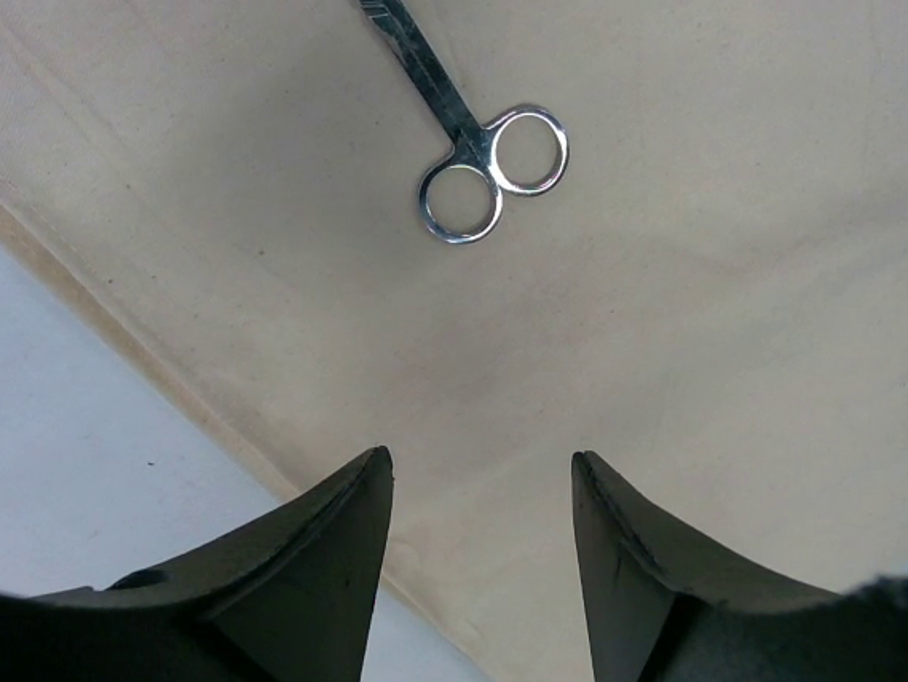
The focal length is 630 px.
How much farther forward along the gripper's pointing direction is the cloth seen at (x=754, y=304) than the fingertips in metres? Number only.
0.107
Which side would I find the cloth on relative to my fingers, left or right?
right
